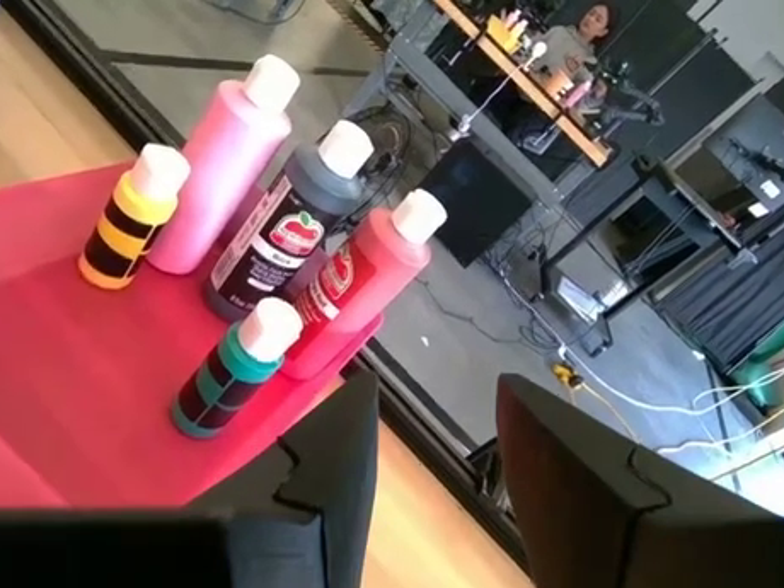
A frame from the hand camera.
Sliding the yellow paint bottle located at (142,205) straight sideways out of the frame, which way is the longer trip, left or right?
(1) right (2) left
Answer: 1
If the yellow paint bottle located at (142,205) were knocked straight sideways toward the closer of the photo's left and right edges, which edge would it head for, left or right?
(1) right (2) left
Answer: 2
